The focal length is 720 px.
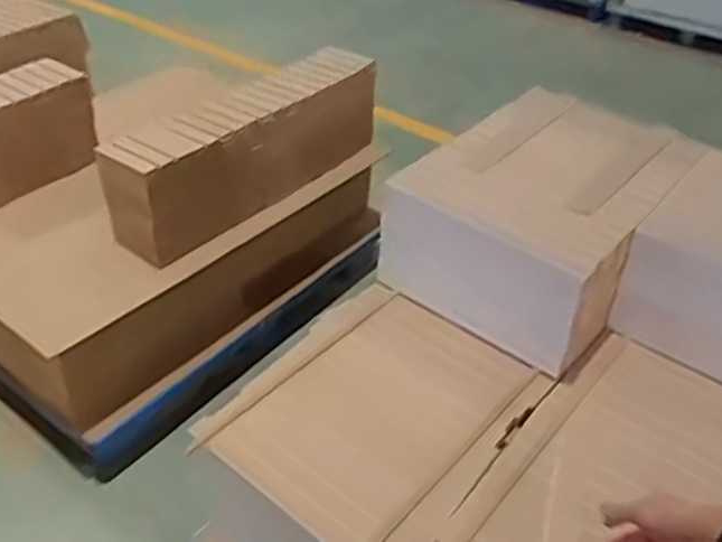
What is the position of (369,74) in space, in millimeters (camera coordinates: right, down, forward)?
(24, -524, 1913)

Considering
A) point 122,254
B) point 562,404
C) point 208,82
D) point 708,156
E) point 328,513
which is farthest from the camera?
point 208,82

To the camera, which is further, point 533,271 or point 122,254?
point 122,254

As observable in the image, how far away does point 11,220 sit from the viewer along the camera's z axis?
1.638 m

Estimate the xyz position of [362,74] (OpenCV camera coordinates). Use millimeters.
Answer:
(3, -518, 1891)

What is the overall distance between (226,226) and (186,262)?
14.3 cm

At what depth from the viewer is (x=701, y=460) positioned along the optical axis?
118.5 centimetres

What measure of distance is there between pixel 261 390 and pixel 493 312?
1.460ft

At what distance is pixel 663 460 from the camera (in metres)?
1.175

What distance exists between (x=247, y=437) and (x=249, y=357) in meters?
0.796

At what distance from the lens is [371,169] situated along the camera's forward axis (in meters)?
2.105

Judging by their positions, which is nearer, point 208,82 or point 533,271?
point 533,271

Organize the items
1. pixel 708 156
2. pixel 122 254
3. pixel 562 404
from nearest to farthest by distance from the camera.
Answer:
pixel 562 404
pixel 708 156
pixel 122 254

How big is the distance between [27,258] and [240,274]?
0.532 meters

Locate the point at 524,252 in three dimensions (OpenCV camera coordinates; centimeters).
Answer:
(28.0, -3.2, 123.3)

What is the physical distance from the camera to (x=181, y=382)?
181.6 centimetres

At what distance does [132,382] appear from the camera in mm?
1684

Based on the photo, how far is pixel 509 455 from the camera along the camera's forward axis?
1.186 meters

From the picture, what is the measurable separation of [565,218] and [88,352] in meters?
1.048

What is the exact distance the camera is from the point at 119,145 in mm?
1611

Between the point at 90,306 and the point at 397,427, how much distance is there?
30.75 inches

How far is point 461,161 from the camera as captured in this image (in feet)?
4.556
